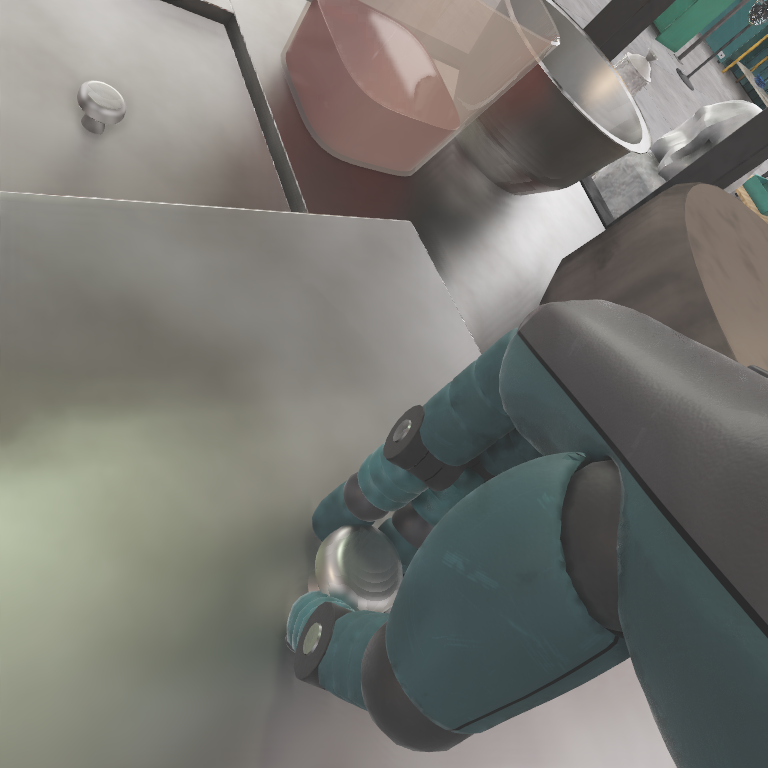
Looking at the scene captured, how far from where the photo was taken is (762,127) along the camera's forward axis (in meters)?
0.628

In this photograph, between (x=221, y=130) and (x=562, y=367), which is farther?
(x=221, y=130)

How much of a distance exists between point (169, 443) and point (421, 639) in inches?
4.03

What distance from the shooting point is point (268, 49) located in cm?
48.3

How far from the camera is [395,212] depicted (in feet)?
1.598

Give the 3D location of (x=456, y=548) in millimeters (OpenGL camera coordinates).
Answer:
(10, -23, -89)

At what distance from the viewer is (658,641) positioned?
0.065 meters

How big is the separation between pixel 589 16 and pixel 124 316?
6.913 m

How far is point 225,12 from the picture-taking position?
1.557 feet

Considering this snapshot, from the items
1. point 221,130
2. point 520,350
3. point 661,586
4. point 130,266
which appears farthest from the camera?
point 221,130

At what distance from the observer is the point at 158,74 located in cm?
40.5

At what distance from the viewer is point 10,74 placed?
334 millimetres

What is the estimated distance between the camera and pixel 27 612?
0.134 m

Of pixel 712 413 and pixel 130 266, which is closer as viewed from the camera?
pixel 712 413

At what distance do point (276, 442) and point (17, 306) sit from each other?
0.254 feet

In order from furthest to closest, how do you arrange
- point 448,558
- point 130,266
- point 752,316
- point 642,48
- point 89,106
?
point 642,48
point 752,316
point 89,106
point 130,266
point 448,558

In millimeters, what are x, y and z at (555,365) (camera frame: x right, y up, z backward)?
(28, 3, -106)

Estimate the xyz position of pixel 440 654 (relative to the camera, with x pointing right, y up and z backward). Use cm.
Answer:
(0.8, -3.8, -9.1)

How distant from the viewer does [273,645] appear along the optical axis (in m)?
0.161

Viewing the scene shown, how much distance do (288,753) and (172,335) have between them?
0.115 m

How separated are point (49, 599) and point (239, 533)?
47 mm

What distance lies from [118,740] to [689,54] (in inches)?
412.83

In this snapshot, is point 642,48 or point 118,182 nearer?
point 118,182
